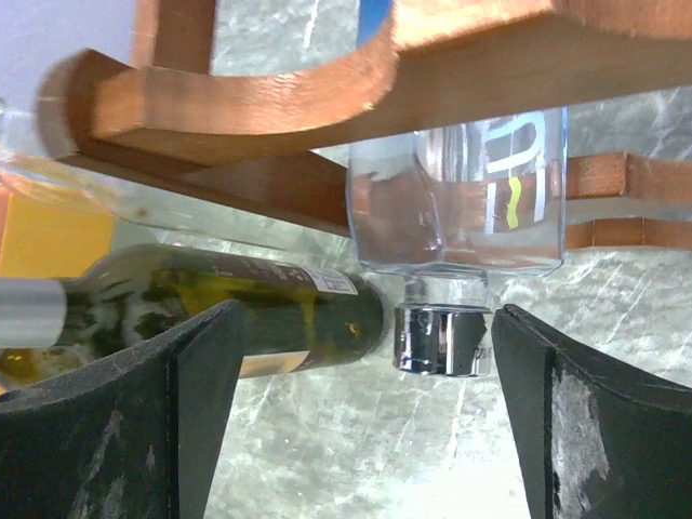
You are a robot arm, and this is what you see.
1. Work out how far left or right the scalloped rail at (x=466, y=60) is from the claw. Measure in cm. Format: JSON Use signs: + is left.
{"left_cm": -1.9}
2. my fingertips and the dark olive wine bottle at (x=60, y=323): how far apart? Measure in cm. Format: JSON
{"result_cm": 13.9}
